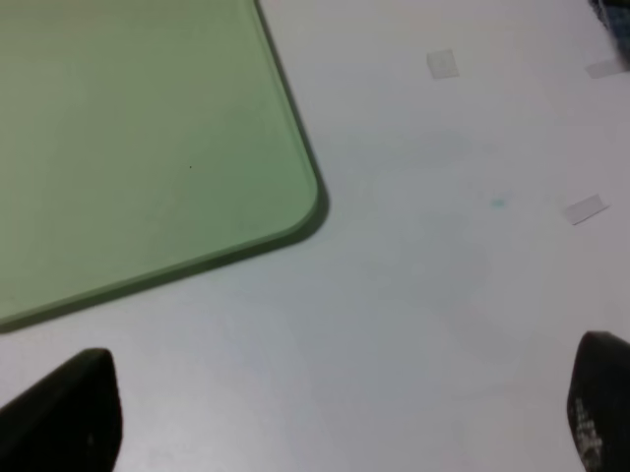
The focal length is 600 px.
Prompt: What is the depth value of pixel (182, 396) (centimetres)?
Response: 30.2 centimetres.

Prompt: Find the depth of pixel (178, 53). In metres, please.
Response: 0.406 metres.

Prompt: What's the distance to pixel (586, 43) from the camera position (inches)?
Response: 15.9 inches.

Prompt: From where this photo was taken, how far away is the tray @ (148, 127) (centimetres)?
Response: 37.8 centimetres.

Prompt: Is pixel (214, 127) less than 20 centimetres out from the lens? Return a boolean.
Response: False

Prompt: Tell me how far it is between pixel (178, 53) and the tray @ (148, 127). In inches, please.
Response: 2.5 inches.

